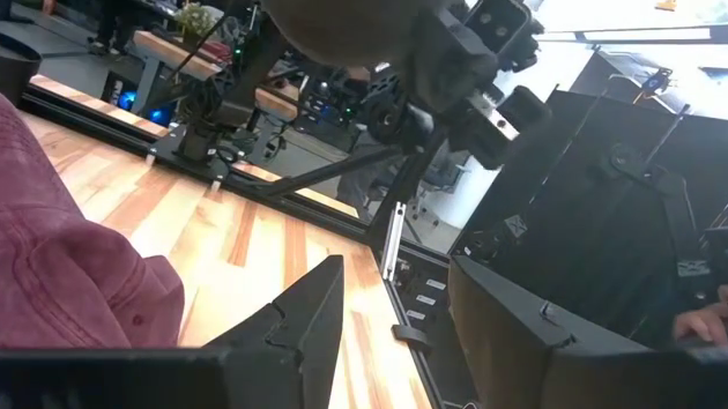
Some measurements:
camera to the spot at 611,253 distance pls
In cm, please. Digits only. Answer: 188.0
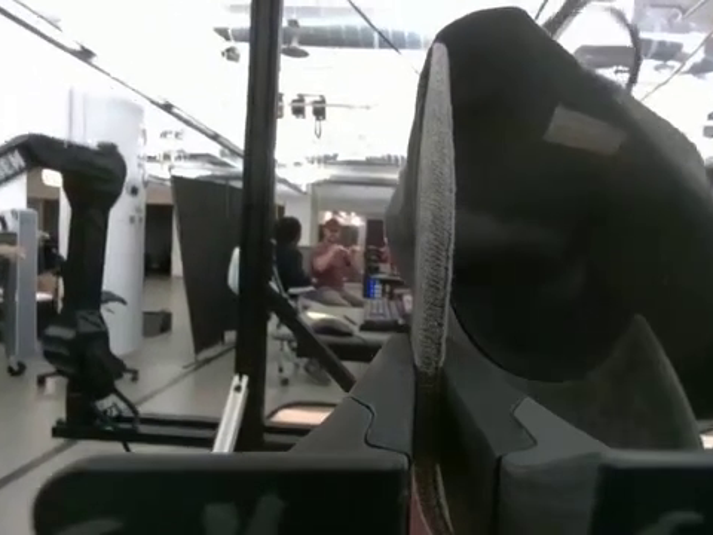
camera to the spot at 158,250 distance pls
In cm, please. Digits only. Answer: 489.1
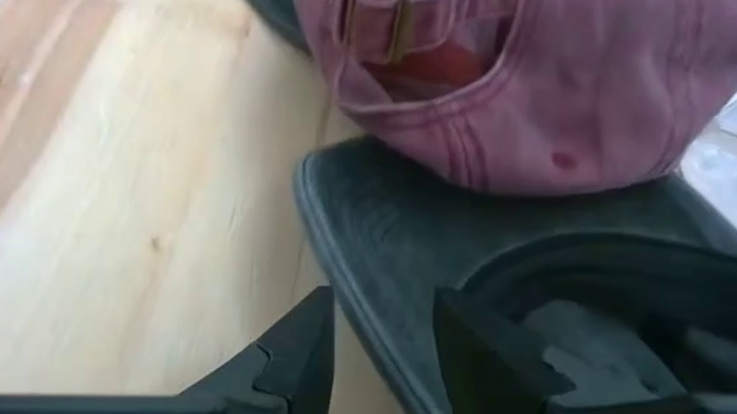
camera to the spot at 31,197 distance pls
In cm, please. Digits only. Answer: 13.7
